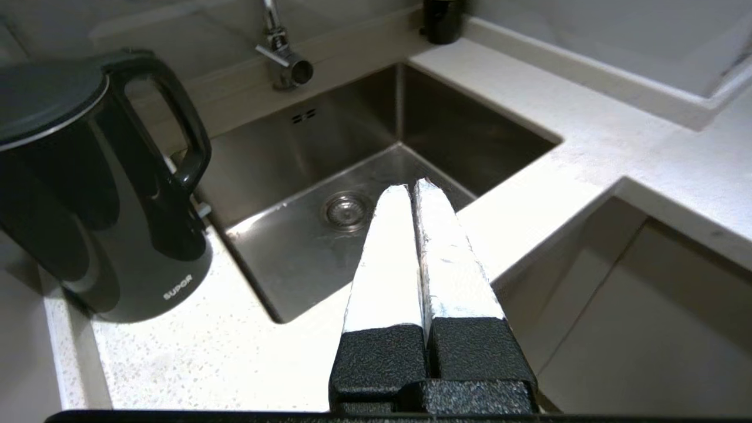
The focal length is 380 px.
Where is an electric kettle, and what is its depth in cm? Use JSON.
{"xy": [87, 188], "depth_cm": 29.2}
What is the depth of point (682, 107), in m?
0.584
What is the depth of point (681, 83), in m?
0.582
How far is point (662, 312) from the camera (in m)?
0.604
